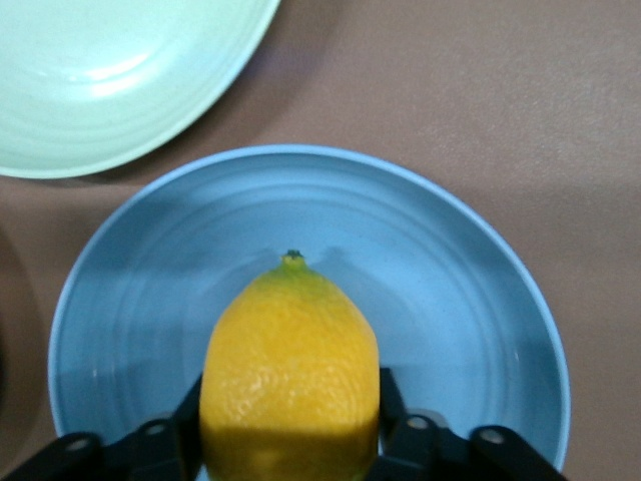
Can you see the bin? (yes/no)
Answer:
No.
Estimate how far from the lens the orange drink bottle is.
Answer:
I can't answer that: there isn't an orange drink bottle in the photo.
I want to know how far the blue plate at (481, 331) is from the camera.
Answer:
Depth: 14.3 centimetres.
